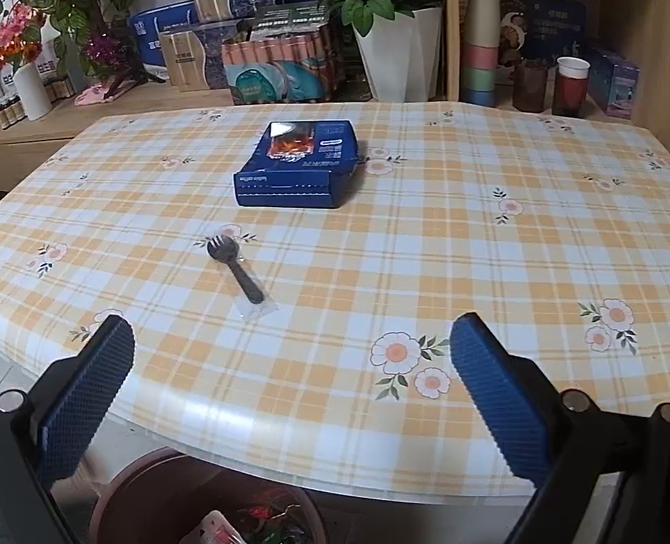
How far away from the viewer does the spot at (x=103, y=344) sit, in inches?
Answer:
3.5 inches
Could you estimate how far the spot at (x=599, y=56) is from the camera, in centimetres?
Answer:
60.1 centimetres
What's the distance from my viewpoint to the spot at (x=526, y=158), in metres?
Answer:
0.485 metres
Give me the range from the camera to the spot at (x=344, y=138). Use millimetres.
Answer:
492 millimetres
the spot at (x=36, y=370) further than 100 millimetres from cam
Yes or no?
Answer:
yes
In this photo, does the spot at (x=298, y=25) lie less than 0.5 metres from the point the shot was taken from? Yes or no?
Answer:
no
